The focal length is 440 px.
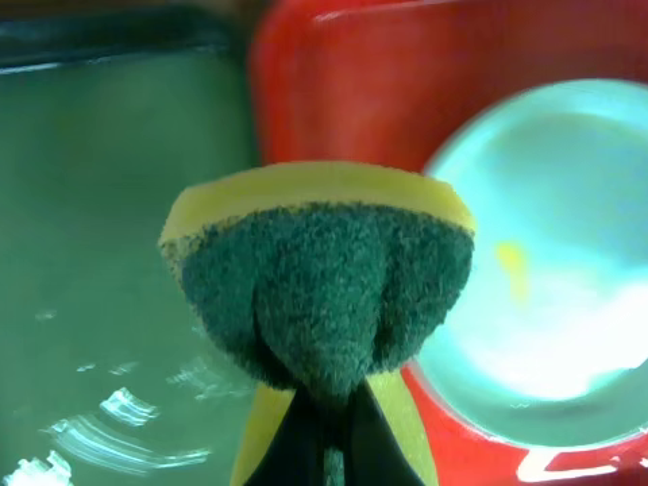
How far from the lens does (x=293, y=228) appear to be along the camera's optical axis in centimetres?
7.1

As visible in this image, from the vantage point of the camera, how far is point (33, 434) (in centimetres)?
22.6

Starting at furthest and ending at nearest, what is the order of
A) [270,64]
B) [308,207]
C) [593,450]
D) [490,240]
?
[593,450] > [490,240] > [270,64] > [308,207]

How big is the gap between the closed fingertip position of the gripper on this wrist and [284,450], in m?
0.033

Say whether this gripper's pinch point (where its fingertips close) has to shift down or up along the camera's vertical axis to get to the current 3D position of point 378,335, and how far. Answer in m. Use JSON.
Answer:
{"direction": "up", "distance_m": 0.017}

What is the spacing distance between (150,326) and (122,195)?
0.066 m

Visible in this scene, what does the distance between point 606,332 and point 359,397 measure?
0.222 meters

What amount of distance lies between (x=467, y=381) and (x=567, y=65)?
6.87 inches

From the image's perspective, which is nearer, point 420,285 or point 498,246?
point 420,285

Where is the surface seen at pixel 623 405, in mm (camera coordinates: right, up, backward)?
(172, -94, -244)

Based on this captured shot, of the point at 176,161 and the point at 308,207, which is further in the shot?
the point at 176,161

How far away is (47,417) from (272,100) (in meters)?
0.196

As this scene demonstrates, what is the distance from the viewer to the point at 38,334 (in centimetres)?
22.0

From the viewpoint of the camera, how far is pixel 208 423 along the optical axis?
230 mm

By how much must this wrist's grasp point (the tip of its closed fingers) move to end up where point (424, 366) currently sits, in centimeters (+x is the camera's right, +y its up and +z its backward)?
(5.2, -3.2, -13.8)

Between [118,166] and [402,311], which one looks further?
[118,166]

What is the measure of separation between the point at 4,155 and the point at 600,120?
0.291 meters

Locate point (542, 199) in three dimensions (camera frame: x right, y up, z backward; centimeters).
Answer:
(11.5, 2.3, -22.6)

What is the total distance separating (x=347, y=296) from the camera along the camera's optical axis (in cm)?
7.5

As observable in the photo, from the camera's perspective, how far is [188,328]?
0.223 metres

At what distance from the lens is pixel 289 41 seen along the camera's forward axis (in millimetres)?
207

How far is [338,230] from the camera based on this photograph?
0.234 ft

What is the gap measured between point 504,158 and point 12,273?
25.0 centimetres

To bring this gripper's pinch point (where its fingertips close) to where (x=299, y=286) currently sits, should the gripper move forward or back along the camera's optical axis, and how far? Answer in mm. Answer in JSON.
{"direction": "back", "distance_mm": 21}

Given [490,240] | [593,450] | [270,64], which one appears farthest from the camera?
[593,450]

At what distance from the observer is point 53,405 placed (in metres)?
0.225

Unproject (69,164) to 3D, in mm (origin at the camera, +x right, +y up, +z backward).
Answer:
(-120, 37, -210)
